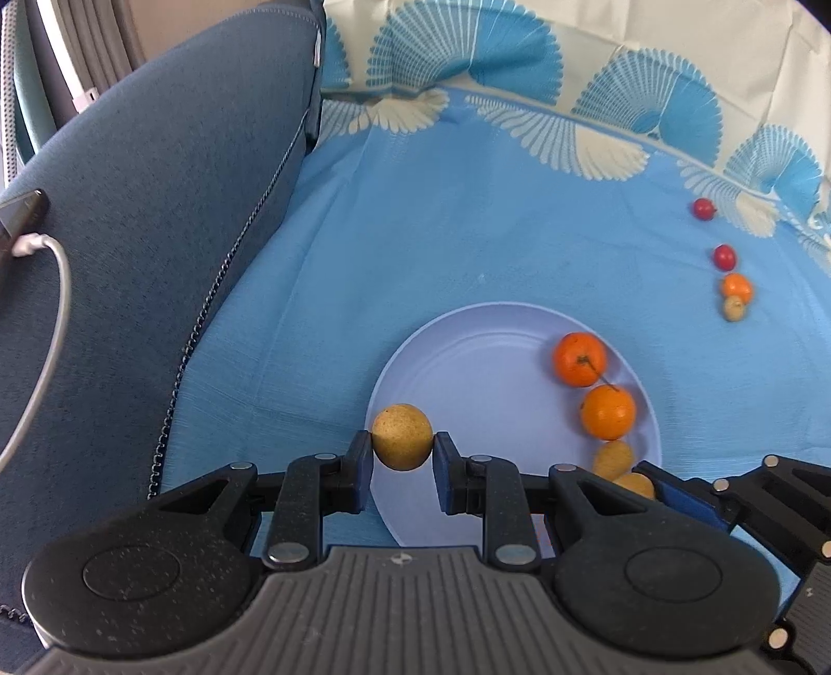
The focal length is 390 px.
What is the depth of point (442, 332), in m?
0.249
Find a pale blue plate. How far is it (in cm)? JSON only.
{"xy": [468, 364], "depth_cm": 25.0}
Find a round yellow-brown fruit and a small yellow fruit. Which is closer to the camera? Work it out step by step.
Round yellow-brown fruit: pixel (403, 434), depth ≈ 14.4 cm
Small yellow fruit: pixel (734, 308), depth ≈ 28.3 cm
Comparison: 14.4 < 28.3
Closer: round yellow-brown fruit
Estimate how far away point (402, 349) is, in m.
0.234
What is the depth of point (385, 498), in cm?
19.5
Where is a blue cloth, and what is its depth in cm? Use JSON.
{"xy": [468, 234], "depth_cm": 32.1}
